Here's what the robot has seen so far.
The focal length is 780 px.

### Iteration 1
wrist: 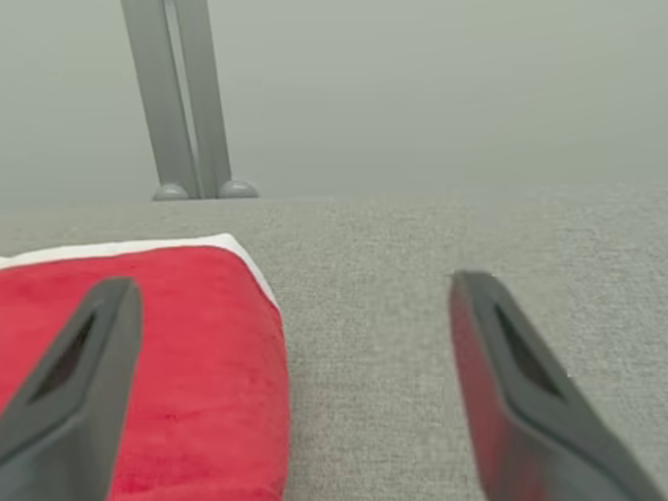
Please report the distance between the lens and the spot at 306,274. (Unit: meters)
around 0.374 m

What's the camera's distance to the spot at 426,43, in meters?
around 0.699 m

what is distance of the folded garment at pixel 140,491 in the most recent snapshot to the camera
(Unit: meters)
around 0.202 m

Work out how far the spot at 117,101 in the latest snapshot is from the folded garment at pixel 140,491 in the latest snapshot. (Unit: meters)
around 0.602 m


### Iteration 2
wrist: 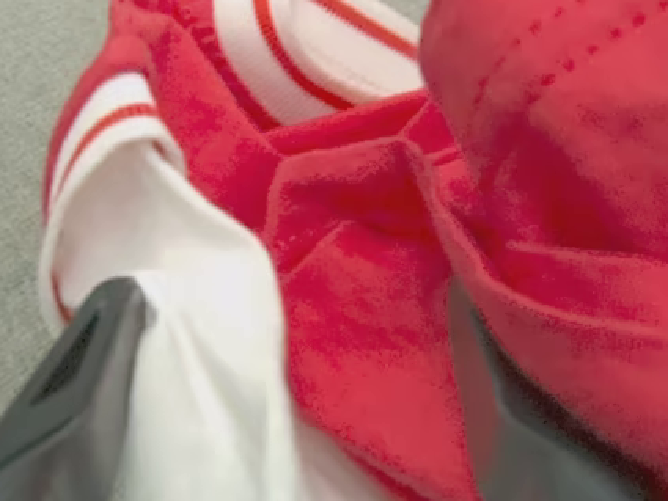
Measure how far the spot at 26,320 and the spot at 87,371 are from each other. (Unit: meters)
around 0.134 m

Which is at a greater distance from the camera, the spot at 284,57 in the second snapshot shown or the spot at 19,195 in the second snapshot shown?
the spot at 19,195 in the second snapshot shown

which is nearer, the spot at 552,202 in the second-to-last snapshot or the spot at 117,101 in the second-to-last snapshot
the spot at 552,202 in the second-to-last snapshot

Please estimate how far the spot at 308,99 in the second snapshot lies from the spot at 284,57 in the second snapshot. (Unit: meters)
around 0.009 m

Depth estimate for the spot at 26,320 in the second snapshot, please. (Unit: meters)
around 0.211 m

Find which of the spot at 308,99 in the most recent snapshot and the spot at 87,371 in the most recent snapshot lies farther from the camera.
the spot at 308,99 in the most recent snapshot

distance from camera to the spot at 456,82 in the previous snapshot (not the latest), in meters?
around 0.716 m

